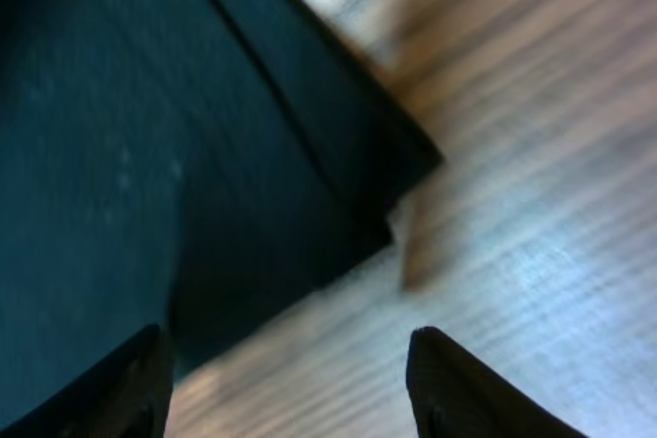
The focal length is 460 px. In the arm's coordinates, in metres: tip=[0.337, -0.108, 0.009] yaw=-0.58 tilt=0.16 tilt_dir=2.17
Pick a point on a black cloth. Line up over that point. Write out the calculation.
Black cloth: pixel (134, 157)
Spot straight below the gripper: (299, 300)
Offset right in the picture ≈ -0.040 m
Offset up in the picture ≈ 0.034 m
Picture right, in the arm's axes = (cos(yaw), sin(yaw)) = (cos(-0.58), sin(-0.58)) = (0.836, -0.548)
Picture up, in the arm's axes = (-sin(yaw), cos(yaw)) = (0.548, 0.836)
Move = offset right × picture right + offset up × picture up = -0.040 × (0.836, -0.548) + 0.034 × (0.548, 0.836) = (-0.015, 0.050) m
Goal = tip + move = (0.337, -0.108) + (-0.015, 0.050) = (0.322, -0.058) m
Length of the move = √((-0.015)² + 0.050²) = 0.052 m
Lined up before moving (within 0.02 m)? 0.052 ≥ 0.02, so no
